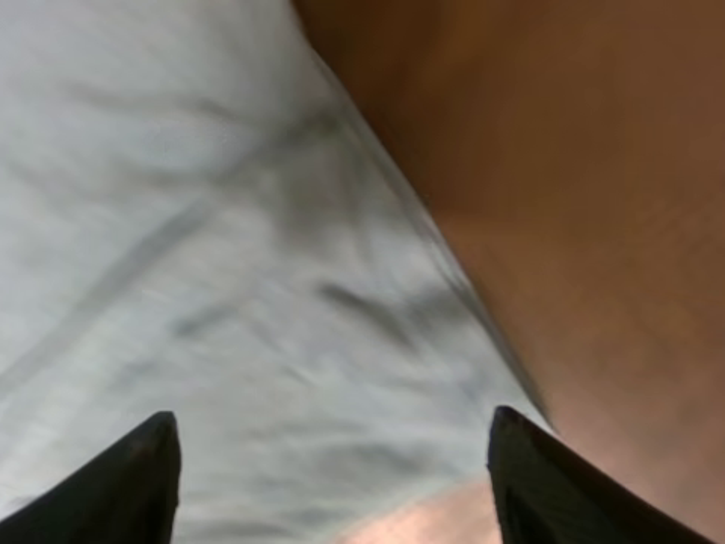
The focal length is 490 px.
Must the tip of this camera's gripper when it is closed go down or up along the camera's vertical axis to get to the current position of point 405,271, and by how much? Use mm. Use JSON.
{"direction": "up", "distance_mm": 35}

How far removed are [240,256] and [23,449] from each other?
0.134 m

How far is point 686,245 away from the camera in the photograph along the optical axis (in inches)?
6.55

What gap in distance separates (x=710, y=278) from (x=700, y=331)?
18 millimetres

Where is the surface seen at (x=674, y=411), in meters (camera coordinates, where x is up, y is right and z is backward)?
(-0.047, 0.105, -0.172)

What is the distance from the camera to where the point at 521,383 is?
0.581ft

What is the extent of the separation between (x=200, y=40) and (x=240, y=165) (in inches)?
1.94

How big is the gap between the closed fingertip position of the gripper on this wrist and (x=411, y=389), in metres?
0.091

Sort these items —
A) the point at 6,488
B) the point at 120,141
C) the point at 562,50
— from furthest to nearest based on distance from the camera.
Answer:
the point at 6,488, the point at 120,141, the point at 562,50

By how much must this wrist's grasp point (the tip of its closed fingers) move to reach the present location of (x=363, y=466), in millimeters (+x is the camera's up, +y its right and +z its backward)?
(-40, 6, -92)

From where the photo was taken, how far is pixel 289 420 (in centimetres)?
18.9

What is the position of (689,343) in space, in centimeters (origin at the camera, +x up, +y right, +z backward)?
(-2.4, 10.9, -16.9)

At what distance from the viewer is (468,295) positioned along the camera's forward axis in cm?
17.6

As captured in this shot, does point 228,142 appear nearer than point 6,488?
Yes

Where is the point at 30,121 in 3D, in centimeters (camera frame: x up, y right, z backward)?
(6.1, -13.5, -19.0)

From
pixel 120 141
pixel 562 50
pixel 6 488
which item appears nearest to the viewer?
pixel 562 50

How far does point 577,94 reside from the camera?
166 millimetres

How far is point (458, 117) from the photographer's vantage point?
17.1 cm

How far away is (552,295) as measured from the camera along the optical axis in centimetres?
17.3

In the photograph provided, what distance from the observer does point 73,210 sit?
19.1 cm

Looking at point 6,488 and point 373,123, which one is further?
point 6,488

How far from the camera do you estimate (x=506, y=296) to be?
175 millimetres

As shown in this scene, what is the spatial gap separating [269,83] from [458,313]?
0.108 m

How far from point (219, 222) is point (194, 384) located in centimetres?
6.6

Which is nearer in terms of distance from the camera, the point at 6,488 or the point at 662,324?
the point at 662,324

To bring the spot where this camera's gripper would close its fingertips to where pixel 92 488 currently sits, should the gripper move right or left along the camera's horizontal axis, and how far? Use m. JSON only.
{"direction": "left", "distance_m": 0.029}

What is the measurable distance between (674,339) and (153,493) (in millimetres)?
166
